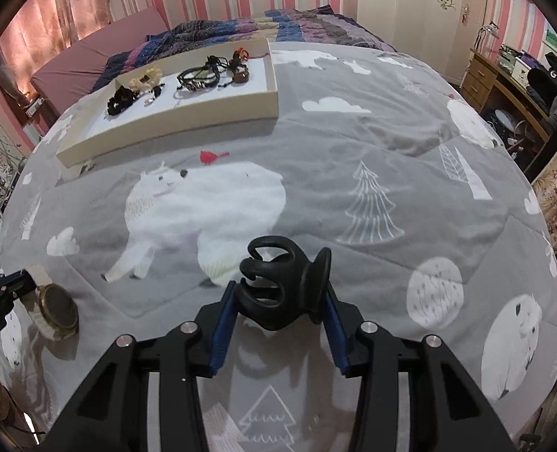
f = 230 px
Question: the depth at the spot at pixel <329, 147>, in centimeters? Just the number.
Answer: 19.7

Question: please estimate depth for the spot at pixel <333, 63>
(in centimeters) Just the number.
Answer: 29.6

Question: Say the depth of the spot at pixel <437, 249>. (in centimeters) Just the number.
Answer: 14.4

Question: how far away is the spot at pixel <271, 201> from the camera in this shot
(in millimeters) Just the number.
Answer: 170

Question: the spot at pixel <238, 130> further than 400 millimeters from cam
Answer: no

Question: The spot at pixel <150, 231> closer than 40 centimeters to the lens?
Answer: yes

